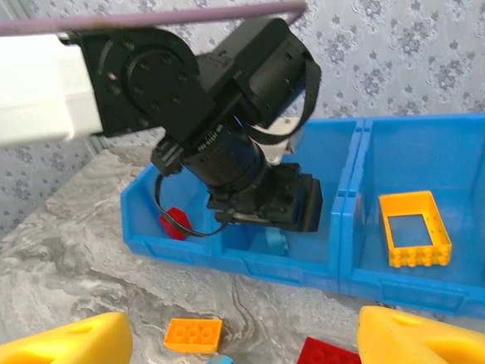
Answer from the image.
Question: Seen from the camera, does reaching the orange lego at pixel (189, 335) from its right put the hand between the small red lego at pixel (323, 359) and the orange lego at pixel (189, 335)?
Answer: yes

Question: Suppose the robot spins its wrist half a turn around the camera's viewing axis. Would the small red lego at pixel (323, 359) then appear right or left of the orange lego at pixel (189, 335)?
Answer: left

